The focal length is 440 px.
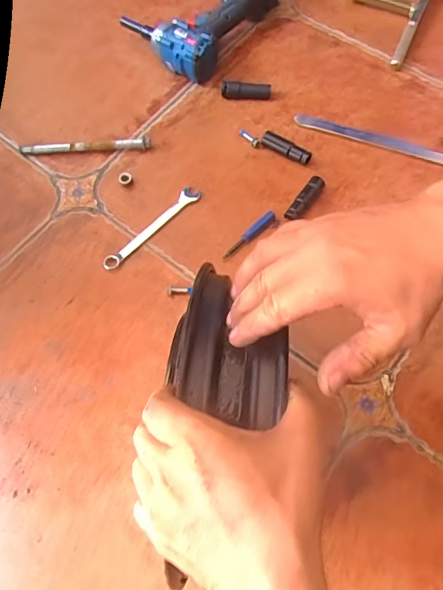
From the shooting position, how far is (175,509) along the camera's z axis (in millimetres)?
225

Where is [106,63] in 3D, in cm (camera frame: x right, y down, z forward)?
(-19.1, -38.4, 72.9)

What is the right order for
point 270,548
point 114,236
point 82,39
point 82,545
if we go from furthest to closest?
1. point 82,39
2. point 114,236
3. point 82,545
4. point 270,548

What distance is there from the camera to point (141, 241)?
0.613 m

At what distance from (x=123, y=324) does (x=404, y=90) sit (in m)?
0.559

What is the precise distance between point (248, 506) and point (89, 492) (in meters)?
0.350

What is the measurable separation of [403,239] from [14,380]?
491mm

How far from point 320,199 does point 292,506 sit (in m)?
0.492

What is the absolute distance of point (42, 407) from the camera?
21.08 inches

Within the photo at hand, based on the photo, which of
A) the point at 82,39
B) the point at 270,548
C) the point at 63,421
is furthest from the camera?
the point at 82,39

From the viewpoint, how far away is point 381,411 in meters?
0.516

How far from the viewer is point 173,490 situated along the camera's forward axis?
0.741ft

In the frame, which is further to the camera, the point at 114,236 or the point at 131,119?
the point at 131,119

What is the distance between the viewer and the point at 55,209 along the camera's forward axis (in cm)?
63.5

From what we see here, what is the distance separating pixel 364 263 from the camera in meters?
0.244

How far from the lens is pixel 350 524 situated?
479 mm

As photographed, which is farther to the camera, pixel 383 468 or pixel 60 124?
pixel 60 124

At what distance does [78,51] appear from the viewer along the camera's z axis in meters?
0.738

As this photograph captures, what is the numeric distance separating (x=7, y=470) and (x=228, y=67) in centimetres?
66.3

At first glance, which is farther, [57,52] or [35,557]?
[57,52]

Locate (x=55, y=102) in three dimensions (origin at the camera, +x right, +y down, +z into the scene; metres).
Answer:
(-0.262, -0.303, 0.692)

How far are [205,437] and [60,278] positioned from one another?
43.3 centimetres

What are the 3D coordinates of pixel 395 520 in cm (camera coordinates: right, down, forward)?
(18.8, 24.3, 47.4)
